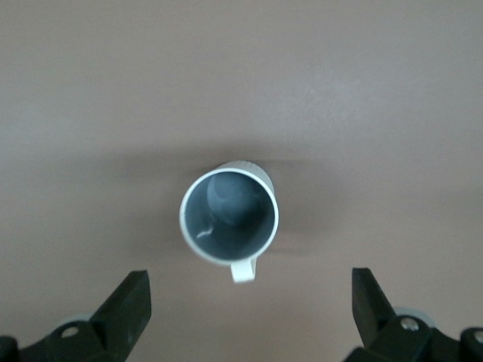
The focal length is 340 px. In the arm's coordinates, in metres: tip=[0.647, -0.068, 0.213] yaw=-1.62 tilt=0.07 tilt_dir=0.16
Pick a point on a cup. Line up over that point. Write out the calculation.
Cup: at (229, 215)
Spot straight below the gripper: (265, 195)
Error right in the picture: about -0.040 m
Error up in the picture: about -0.022 m
Picture right, in the arm's axes = (cos(yaw), sin(yaw)) = (cos(-1.62), sin(-1.62)) = (-0.049, -0.999)
Picture up, in the arm's axes = (-sin(yaw), cos(yaw)) = (0.999, -0.049)
Move = error right * picture right + error up * picture up = -0.040 * (-0.049, -0.999) + (-0.022) * (0.999, -0.049) = (-0.020, 0.041) m
New position = tip + move = (0.647, -0.068) + (-0.020, 0.041) = (0.627, -0.027) m
Length of the move = sqrt((-0.020)^2 + 0.041^2) = 0.046 m
Already lined up (within 0.02 m)? 0.046 >= 0.02, so no
